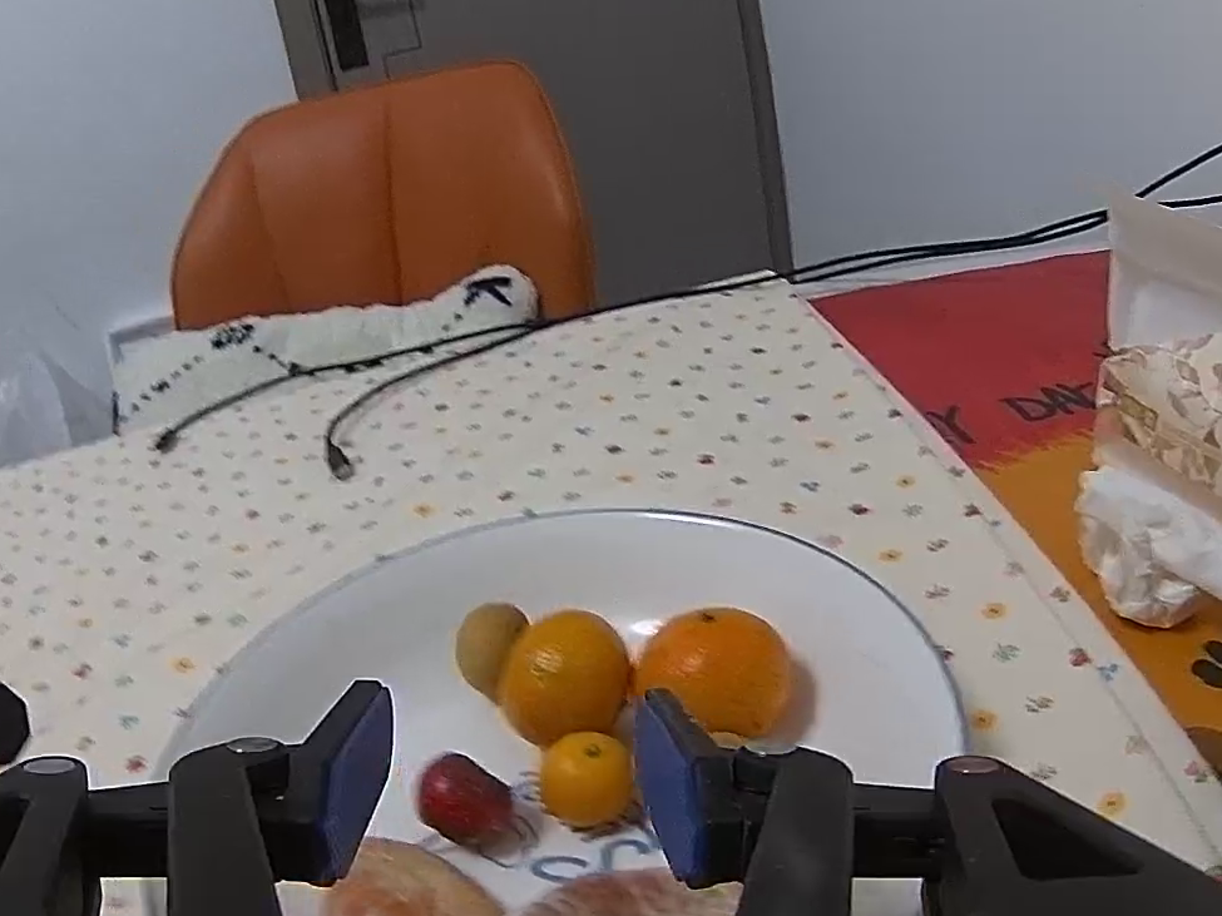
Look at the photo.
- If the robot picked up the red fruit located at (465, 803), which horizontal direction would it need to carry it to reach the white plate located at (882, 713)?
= right
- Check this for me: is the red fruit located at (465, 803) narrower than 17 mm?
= no
